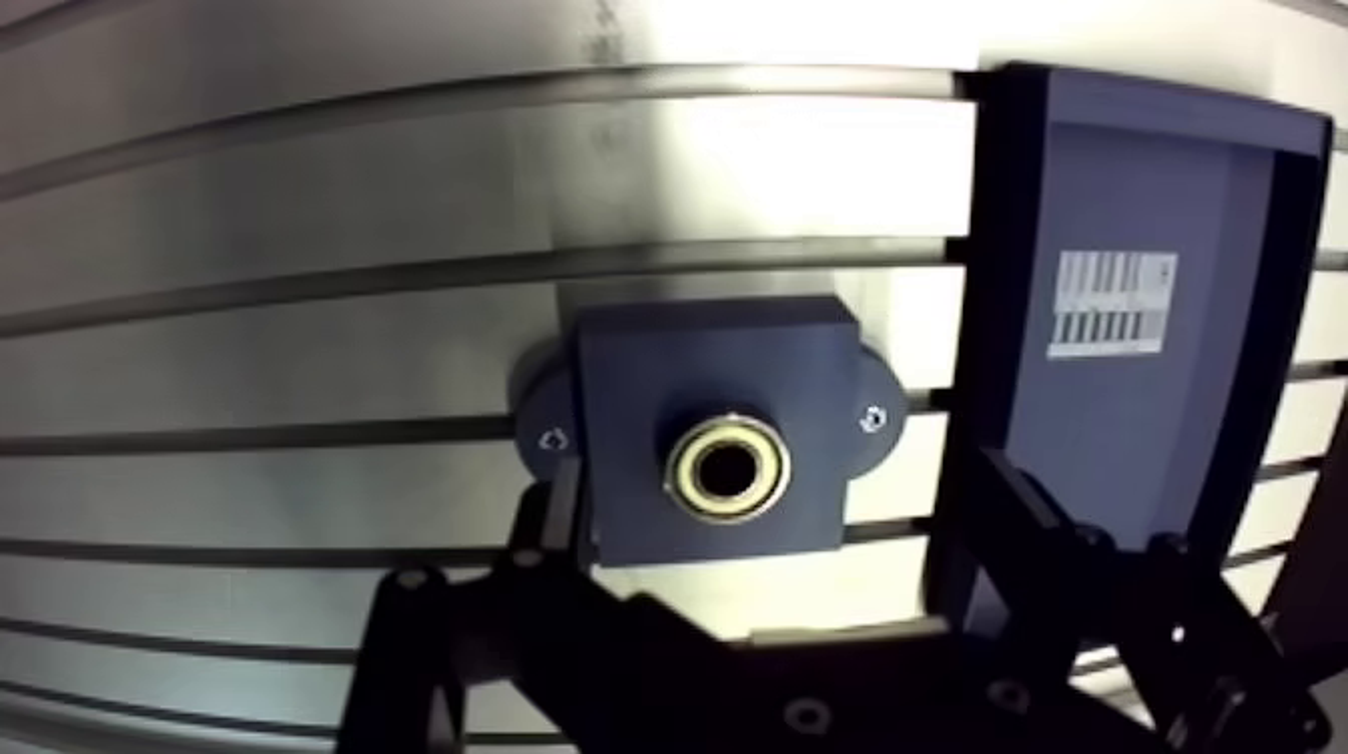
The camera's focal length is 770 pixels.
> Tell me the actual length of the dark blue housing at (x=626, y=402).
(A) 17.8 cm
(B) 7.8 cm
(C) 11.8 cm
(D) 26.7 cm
(C) 11.8 cm
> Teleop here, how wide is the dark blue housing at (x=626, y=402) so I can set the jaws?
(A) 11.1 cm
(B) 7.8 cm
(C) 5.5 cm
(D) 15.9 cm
(B) 7.8 cm
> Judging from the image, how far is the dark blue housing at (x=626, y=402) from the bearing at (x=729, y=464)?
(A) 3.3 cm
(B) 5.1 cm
(A) 3.3 cm
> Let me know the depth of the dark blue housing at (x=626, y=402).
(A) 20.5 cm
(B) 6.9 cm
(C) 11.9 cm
(A) 20.5 cm
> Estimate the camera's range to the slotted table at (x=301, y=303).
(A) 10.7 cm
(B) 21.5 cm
(B) 21.5 cm
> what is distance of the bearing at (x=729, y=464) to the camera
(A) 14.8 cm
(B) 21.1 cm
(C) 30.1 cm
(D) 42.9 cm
(B) 21.1 cm
